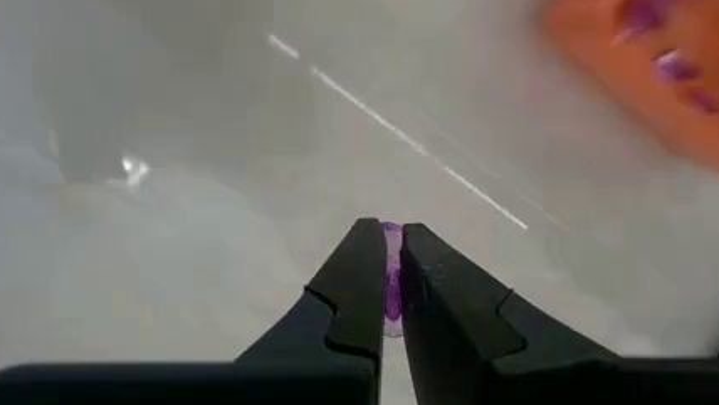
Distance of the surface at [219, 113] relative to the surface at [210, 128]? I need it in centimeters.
roughly 0.7 cm
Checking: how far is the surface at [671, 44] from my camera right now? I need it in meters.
roughly 0.262 m
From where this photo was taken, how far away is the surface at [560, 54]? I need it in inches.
roughly 9.8 in
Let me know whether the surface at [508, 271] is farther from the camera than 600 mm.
no
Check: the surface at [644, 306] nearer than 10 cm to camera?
no
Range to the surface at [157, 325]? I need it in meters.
roughly 0.221 m
